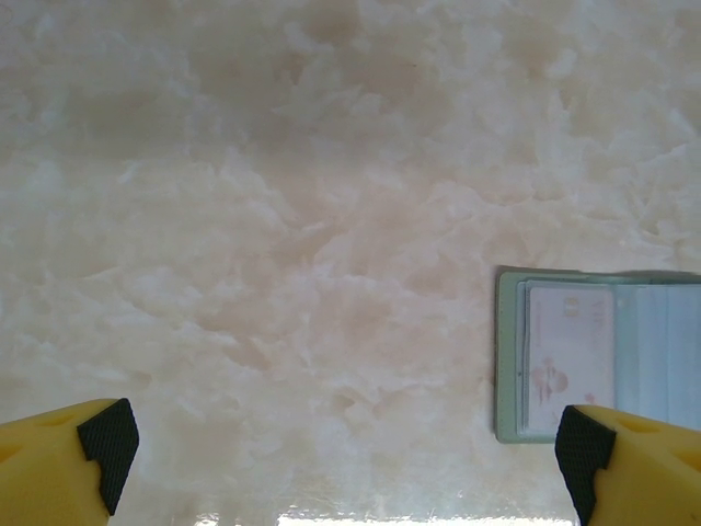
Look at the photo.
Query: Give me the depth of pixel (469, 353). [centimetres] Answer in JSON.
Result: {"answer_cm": 26.7}
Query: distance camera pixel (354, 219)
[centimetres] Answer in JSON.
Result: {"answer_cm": 26.8}
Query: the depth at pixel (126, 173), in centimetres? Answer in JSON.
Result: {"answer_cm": 26.1}
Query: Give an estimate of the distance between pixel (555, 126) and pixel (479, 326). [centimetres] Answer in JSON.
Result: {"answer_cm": 14.0}
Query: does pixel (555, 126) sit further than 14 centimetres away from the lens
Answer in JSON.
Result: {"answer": true}
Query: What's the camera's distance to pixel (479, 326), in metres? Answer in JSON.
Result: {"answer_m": 0.269}
